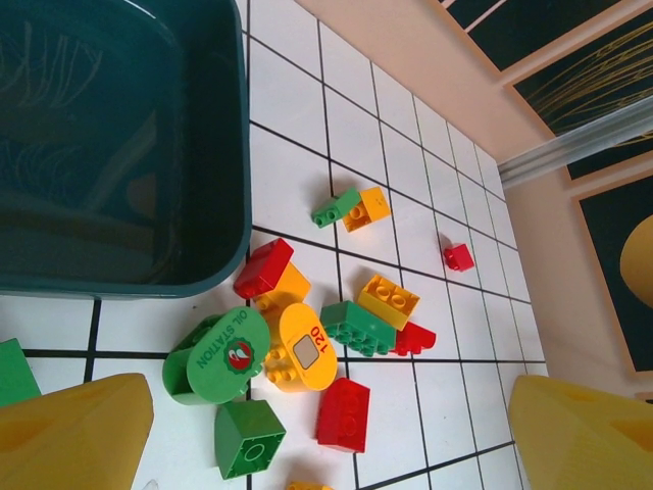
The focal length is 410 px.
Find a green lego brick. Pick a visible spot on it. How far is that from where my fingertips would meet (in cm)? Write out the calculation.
Where the fingertips would meet: pixel (330, 394), depth ~ 9.4 cm
Green lego brick: pixel (250, 433), depth ~ 23.1 cm
Forward = object depth - fingertip depth = 23.1 - 9.4 = 13.7 cm
Right of the fingertips ~ -4.4 cm
Down from the fingertips ~ 7.3 cm
Straight-line distance = sqrt(forward**2 + right**2 + down**2) = sqrt(13.7**2 + (-4.4)**2 + 7.3**2) = 16.1 cm
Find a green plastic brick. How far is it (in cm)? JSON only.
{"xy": [350, 324], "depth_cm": 31.8}
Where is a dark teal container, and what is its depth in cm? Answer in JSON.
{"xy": [126, 199], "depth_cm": 25.0}
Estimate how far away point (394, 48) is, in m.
0.537
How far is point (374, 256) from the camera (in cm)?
42.1
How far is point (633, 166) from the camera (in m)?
0.697
